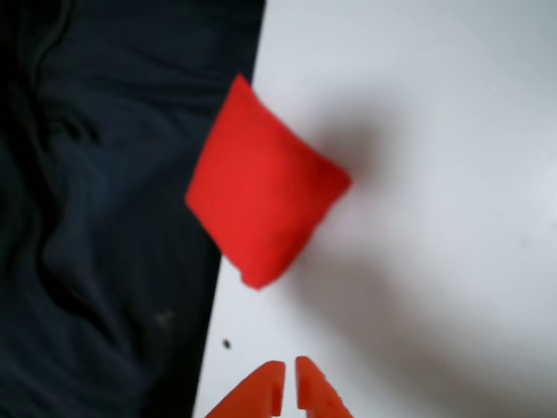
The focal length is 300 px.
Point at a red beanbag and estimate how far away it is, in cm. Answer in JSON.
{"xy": [262, 191], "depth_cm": 18.9}
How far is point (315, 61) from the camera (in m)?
0.173
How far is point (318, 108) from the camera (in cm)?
17.7
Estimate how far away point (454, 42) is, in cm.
13.9
